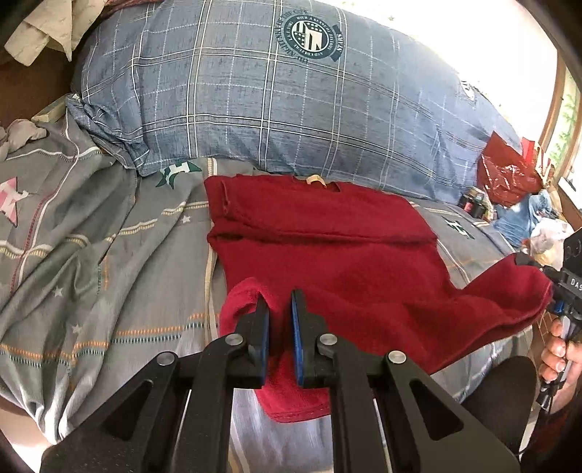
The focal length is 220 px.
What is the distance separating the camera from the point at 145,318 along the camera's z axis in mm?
196

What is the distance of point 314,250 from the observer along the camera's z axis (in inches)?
11.27

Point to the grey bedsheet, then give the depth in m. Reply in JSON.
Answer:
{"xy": [90, 255], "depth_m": 0.217}

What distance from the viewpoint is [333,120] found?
427mm

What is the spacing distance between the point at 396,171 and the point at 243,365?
0.575 meters

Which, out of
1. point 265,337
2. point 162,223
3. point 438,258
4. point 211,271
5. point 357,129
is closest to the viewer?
point 265,337

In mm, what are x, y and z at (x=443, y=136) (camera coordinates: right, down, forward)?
(466, -289, 470)

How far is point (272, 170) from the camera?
1.531ft

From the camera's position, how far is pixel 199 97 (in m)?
0.349

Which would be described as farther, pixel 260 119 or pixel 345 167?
pixel 345 167

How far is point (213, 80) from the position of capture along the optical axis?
1.128 ft

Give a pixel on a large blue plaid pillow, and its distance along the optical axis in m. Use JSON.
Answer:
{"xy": [272, 102], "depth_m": 0.388}

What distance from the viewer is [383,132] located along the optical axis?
0.456 m

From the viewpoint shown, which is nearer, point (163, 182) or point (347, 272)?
point (347, 272)

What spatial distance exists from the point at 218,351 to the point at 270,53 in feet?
1.619

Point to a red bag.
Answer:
(506, 171)

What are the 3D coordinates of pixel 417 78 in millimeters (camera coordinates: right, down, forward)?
(361, -422, 395)

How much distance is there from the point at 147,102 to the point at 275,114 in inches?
10.49

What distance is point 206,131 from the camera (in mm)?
379

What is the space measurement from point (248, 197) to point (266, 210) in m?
0.031

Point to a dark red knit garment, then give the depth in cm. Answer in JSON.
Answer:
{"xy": [327, 255], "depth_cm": 28.4}
